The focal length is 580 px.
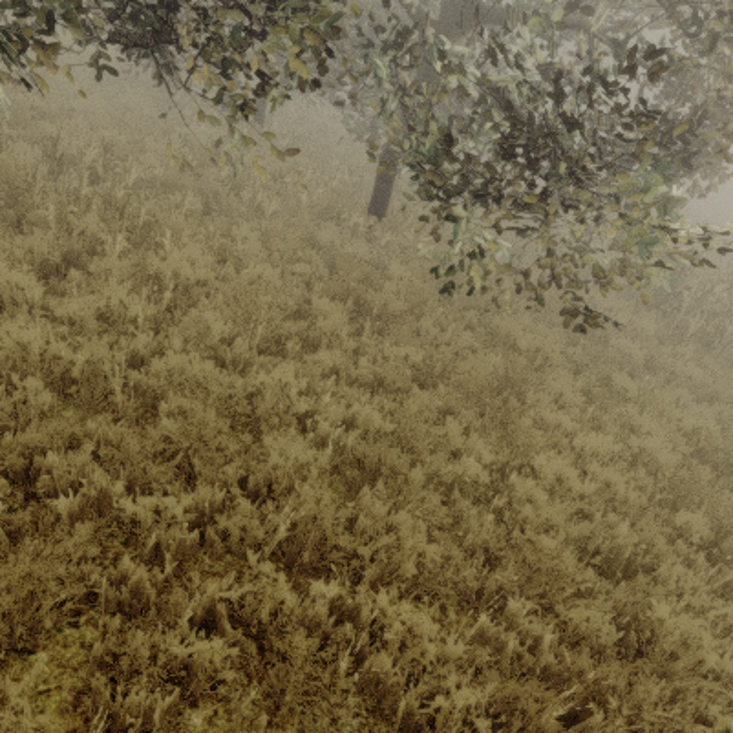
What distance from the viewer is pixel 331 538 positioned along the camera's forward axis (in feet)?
13.2

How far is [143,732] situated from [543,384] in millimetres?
6842

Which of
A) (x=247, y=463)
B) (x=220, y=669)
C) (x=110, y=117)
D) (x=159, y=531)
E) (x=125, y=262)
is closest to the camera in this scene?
(x=220, y=669)

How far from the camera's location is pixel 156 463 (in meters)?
4.02

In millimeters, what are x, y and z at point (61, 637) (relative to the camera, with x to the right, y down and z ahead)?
(-1772, 1573, 3135)

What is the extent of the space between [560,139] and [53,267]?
19.1 feet

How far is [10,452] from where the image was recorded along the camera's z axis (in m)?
4.05

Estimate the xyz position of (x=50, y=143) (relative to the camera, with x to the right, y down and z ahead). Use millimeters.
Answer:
(-4814, -3303, 9278)

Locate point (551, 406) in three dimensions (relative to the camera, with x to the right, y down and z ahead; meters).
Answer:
(2.36, 0.57, 7.60)

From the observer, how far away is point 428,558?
157 inches

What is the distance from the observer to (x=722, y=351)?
12.7 m

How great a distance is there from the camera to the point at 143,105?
1492cm

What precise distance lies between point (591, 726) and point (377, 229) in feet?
30.2

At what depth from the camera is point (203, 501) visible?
13.4 feet

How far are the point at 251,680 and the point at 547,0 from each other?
689 centimetres

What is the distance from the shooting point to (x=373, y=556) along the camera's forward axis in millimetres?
4117

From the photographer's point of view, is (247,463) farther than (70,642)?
Yes

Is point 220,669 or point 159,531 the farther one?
point 159,531

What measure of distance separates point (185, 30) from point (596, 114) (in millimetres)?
4056

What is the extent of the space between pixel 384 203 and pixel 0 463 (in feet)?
33.1

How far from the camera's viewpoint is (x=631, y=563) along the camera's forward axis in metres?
5.47

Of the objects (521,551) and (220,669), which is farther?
(521,551)

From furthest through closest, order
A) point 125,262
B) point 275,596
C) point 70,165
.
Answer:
point 70,165, point 125,262, point 275,596
